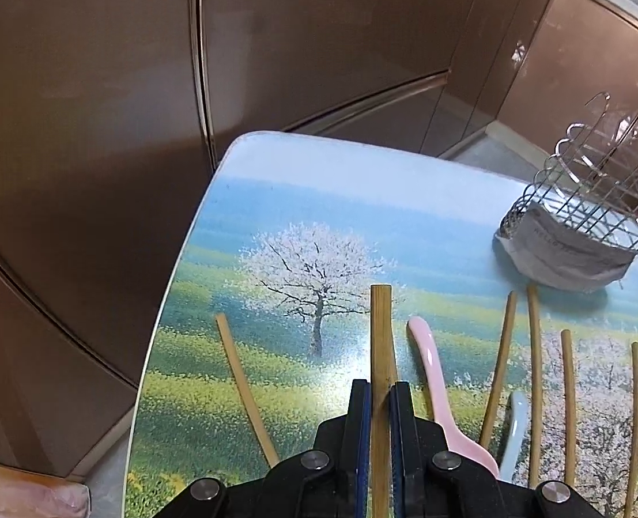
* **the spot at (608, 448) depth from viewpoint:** 0.202 meters
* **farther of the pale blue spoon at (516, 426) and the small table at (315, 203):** the small table
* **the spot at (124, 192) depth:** 0.325 meters
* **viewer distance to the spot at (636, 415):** 0.215 meters
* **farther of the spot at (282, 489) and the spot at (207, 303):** the spot at (207, 303)
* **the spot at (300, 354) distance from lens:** 0.251 meters
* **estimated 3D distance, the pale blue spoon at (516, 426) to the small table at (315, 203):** 0.261 meters
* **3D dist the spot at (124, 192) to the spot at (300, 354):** 0.247 meters
